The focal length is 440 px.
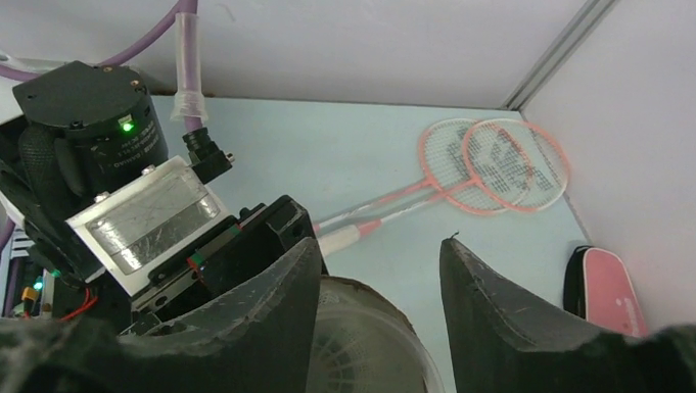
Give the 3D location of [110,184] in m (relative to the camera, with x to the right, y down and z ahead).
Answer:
(-0.125, -0.007, 0.242)

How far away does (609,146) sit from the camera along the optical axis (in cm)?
74.3

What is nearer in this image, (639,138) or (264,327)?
(264,327)

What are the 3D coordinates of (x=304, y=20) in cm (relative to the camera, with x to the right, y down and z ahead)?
(-6.4, -26.1, 65.7)

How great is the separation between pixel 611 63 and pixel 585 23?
89 millimetres

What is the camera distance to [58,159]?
229 mm

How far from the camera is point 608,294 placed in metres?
0.682

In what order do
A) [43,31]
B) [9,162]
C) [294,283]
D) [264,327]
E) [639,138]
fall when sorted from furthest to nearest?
[639,138]
[43,31]
[9,162]
[294,283]
[264,327]

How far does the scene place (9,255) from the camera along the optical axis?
49.0cm

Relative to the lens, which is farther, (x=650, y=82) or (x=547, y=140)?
(x=547, y=140)

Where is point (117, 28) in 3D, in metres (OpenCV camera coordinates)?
(-0.309, -0.227, 0.609)

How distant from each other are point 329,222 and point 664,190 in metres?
0.530

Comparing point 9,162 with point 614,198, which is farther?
point 614,198

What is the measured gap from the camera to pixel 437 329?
23.22 inches

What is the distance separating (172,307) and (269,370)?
0.156 m

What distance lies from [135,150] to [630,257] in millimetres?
777

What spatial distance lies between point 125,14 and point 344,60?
32.4 cm

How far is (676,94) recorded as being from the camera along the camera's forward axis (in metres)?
0.633

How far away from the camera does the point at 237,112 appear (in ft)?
2.243

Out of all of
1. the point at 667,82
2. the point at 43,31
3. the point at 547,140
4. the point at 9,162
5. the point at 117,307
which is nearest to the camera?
the point at 9,162

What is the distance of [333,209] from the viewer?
25.23 inches

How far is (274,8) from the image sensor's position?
0.630 m

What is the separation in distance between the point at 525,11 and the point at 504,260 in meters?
0.425
